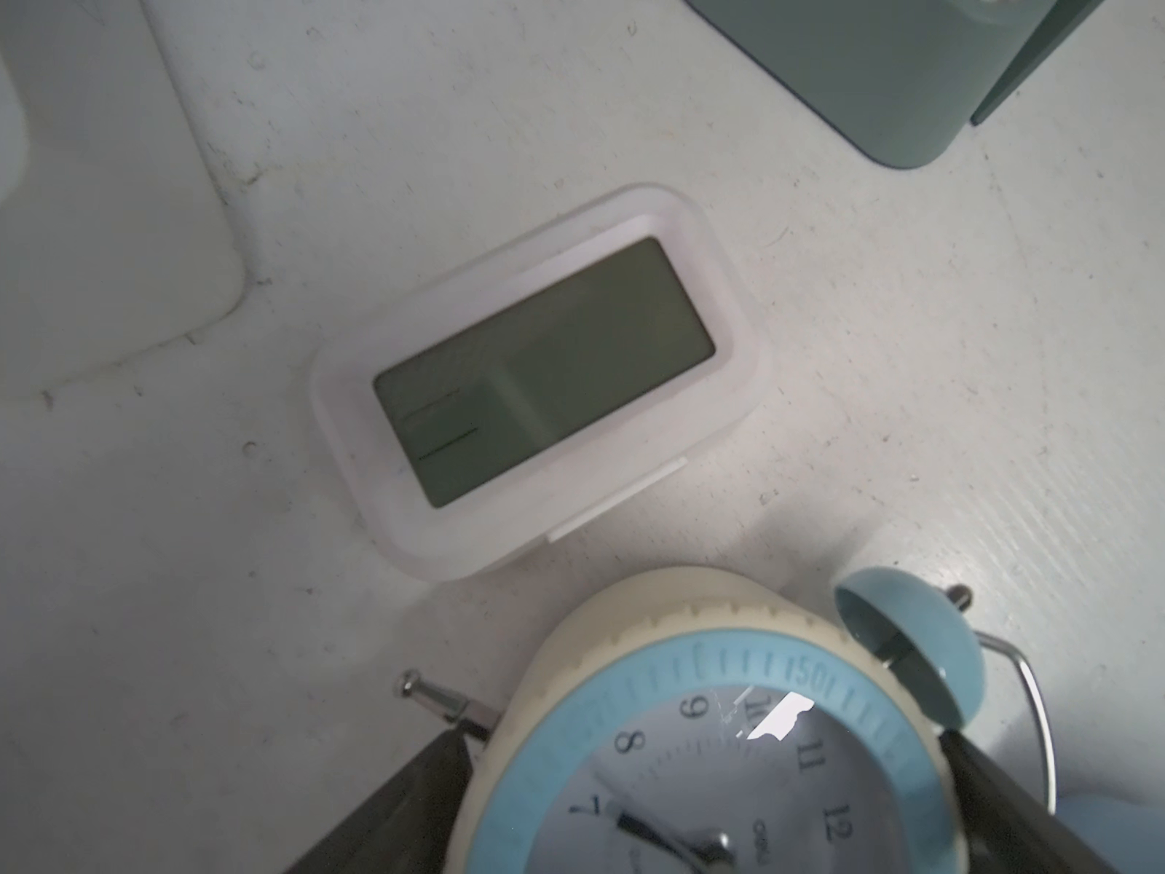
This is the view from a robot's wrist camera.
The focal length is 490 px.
the blank white screen clock max extent ... 0.105m
the blank white screen clock physical width ... 0.066m
range to the blank white screen clock ... 0.117m
